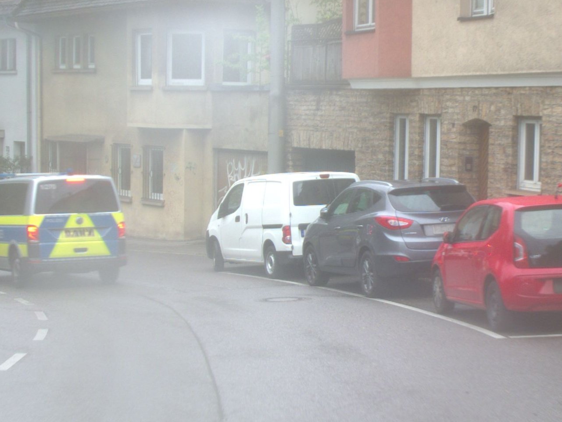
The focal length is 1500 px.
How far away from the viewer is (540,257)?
53.4ft

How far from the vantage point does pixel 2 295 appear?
82.3ft

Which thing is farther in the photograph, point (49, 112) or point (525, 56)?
point (49, 112)

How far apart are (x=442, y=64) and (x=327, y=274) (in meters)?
5.65

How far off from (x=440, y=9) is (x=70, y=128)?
17.0 m

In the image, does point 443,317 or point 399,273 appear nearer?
point 443,317

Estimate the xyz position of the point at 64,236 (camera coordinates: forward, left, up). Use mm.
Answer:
(25368, 3659, -421)

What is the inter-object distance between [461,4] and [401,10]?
1939 mm

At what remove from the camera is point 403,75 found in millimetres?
28770

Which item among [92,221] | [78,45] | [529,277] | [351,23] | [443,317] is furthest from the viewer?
[78,45]

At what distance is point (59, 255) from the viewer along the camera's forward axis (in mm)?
25319

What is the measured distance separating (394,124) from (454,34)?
3.70 metres

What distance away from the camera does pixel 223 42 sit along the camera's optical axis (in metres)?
36.3

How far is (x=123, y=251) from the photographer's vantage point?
2575cm

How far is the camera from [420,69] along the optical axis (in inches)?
1123

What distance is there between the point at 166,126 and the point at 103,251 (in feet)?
41.4

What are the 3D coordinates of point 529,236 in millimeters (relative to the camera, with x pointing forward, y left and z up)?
(16383, -2704, -279)

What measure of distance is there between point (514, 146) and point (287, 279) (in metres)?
4.44

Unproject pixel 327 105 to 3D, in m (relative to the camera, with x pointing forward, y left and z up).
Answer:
(32.93, -1.02, 2.29)

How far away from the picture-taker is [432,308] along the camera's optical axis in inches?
764

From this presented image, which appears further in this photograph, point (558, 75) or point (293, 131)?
point (293, 131)

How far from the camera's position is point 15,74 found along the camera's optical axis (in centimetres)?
4495

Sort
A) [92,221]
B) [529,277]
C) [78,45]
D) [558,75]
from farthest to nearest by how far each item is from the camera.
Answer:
[78,45], [92,221], [558,75], [529,277]
